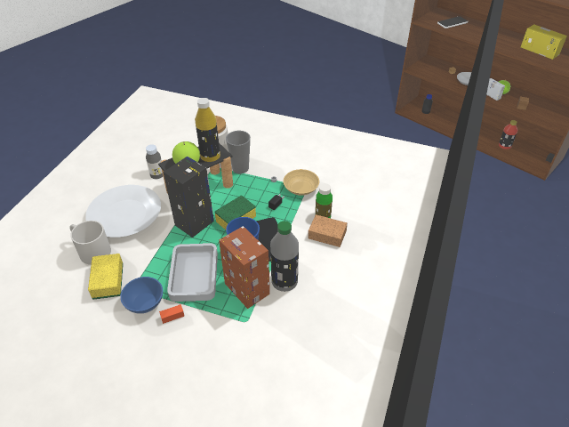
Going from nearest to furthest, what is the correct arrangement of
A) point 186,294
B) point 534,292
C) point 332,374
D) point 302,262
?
point 332,374, point 186,294, point 302,262, point 534,292

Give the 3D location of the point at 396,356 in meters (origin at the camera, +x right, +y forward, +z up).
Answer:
(0.240, 1.116, -0.307)

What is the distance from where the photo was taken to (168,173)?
1.247m

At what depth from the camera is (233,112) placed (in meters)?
1.761

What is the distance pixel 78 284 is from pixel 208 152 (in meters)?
0.470

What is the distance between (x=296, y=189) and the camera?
58.34 inches

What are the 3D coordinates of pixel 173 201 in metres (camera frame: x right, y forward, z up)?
(-0.282, 1.304, 0.031)

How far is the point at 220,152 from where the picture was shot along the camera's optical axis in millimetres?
1425

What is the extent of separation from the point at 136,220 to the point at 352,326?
647mm

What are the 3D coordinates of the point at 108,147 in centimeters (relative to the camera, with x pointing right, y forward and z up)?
(-55.9, 162.9, 21.1)

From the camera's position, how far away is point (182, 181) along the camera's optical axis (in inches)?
48.19

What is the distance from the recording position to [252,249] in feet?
3.656

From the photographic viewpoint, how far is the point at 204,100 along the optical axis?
1.302 meters

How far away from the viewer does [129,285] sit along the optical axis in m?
1.206

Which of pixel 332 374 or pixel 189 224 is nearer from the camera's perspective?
pixel 332 374

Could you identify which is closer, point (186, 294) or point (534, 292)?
point (186, 294)

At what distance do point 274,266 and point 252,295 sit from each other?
0.272 feet

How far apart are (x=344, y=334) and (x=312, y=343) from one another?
7.6 cm

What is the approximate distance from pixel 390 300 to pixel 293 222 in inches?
13.26

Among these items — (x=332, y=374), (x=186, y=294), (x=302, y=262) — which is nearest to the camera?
(x=332, y=374)

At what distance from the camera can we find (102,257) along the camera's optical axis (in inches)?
49.53

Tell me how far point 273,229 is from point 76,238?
0.501 metres
